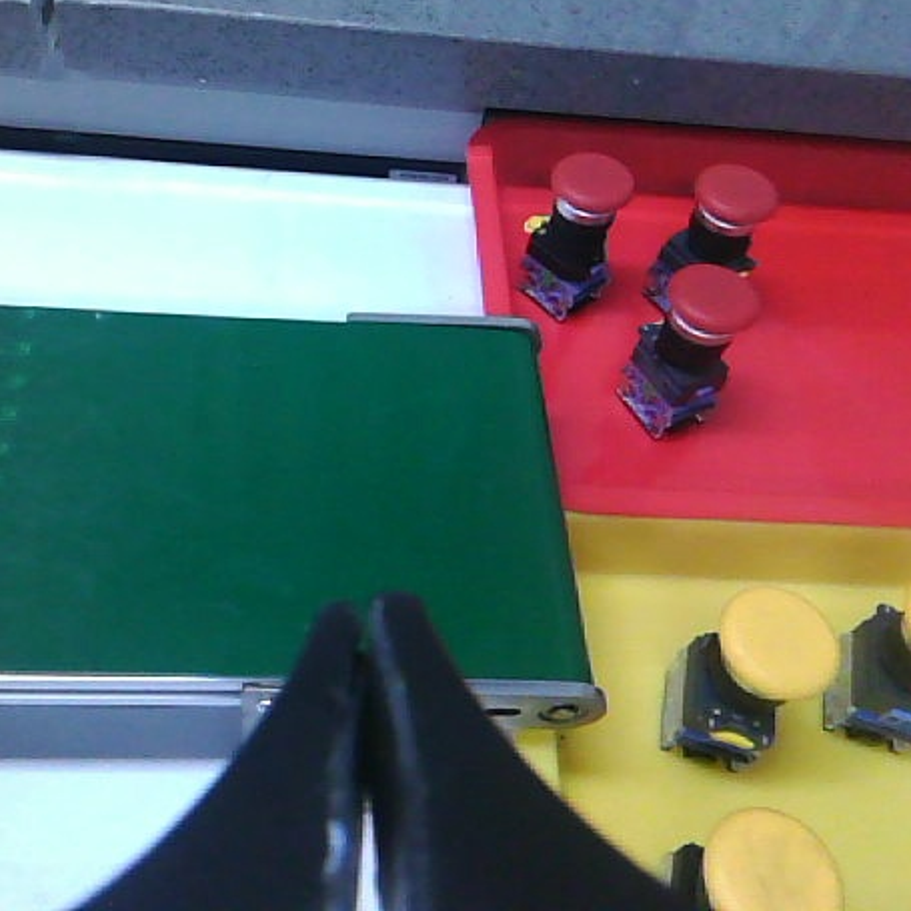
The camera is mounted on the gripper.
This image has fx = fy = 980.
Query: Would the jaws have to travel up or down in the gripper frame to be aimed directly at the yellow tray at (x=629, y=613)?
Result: down
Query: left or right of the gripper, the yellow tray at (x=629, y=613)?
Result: right
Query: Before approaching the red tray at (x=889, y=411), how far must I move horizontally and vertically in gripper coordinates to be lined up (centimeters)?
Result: 24.7 right; 9.8 down
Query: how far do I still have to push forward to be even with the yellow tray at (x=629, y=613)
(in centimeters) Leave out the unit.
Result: 24.7
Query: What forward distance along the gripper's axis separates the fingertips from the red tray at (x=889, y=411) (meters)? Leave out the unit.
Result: 0.349
